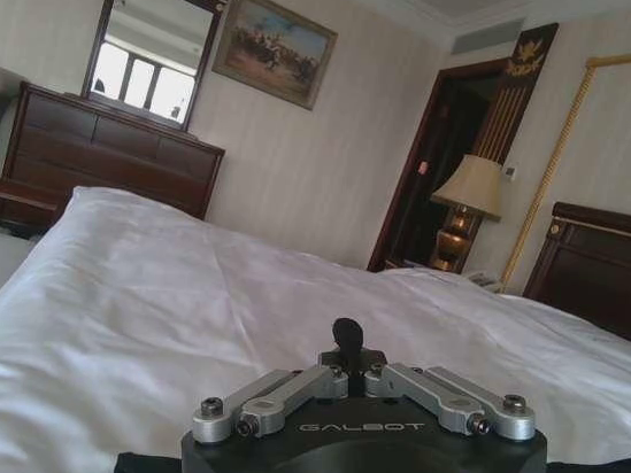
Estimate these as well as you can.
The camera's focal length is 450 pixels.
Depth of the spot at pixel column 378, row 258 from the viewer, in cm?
401.0
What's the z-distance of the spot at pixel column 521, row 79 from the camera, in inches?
115.2
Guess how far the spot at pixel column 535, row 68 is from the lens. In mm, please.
2845
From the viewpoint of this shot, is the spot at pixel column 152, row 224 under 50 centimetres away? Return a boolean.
false
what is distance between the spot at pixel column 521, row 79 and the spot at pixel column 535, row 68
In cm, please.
10.5
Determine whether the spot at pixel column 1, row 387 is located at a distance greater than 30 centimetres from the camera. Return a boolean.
true
